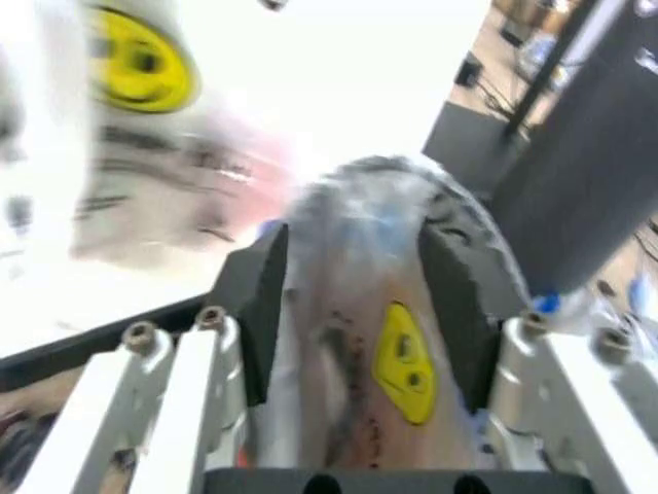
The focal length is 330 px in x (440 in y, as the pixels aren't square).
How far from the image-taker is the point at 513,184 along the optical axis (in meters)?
0.665

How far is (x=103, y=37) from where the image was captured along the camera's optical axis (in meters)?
0.261

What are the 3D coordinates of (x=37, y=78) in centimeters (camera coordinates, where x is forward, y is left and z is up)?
(17.0, 14.9, 6.5)

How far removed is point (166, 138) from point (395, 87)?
0.336 metres

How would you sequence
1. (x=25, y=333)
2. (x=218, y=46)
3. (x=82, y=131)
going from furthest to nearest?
(x=25, y=333) > (x=218, y=46) > (x=82, y=131)

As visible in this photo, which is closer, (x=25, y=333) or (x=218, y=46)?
(x=218, y=46)

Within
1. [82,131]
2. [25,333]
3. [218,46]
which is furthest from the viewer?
[25,333]

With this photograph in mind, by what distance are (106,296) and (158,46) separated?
278 millimetres

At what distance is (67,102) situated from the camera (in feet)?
0.597

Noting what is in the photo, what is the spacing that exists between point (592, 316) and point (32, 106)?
0.787m

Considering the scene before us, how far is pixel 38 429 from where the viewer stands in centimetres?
42.3

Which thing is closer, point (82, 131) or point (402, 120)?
point (82, 131)

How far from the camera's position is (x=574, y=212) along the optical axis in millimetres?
584

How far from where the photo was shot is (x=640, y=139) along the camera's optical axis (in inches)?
19.98

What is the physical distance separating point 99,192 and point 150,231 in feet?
0.193

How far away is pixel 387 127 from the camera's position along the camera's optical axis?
54.7 centimetres

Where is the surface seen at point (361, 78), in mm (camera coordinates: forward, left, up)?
(457, -45, 174)

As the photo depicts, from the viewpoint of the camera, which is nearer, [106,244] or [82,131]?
[82,131]

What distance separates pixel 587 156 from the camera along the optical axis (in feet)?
1.811

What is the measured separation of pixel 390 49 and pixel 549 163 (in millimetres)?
354

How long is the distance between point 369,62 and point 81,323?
1.515 feet

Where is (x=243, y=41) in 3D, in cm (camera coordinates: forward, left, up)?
(27.0, 6.9, 12.6)

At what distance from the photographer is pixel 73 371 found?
0.472 m
